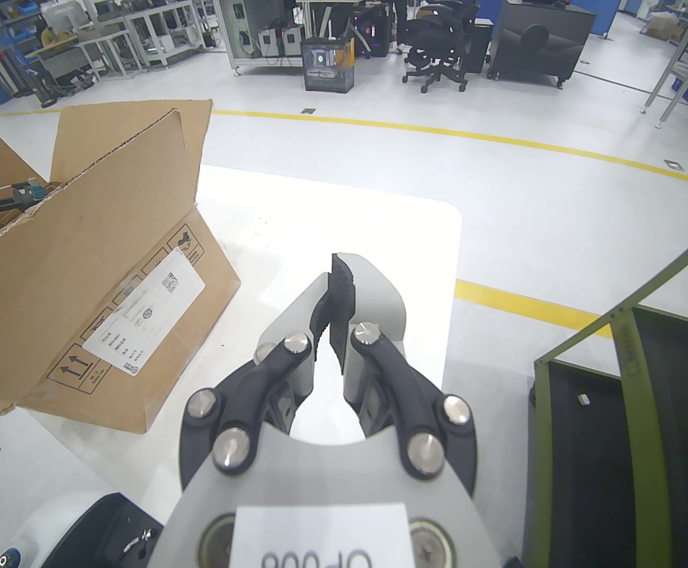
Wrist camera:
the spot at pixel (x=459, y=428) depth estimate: 6.6cm.
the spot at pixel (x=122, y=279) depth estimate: 24.5cm.
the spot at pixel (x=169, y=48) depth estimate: 365.3cm.
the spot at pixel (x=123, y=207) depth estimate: 21.7cm.
